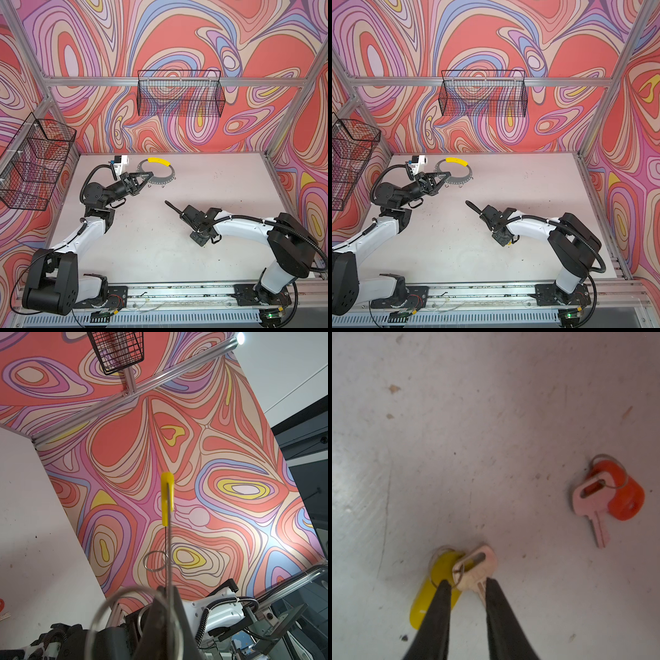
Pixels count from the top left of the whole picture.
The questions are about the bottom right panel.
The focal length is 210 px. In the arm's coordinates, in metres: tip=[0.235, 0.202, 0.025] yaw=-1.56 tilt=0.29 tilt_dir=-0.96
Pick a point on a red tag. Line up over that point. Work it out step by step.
Red tag: pixel (627, 501)
Spot straight below the gripper: (457, 572)
Offset right in the image ≈ 0.103 m
Offset up in the image ≈ 0.025 m
Image right, in the arm's axes = (cos(yaw), sin(yaw)) = (cos(-1.56), sin(-1.56)) = (0.011, -1.000)
Image up, in the arm's axes = (-sin(yaw), cos(yaw)) = (1.000, 0.011)
Move = offset right · image right + offset up · image up = 0.103 · (0.011, -1.000) + 0.025 · (1.000, 0.011) = (0.026, -0.103) m
Target = tip + move = (0.235, 0.202) + (0.026, -0.103) = (0.261, 0.099) m
Length of the move = √(0.026² + (-0.103)²) = 0.106 m
Lined up already (within 0.02 m)? 0.106 ≥ 0.02, so no
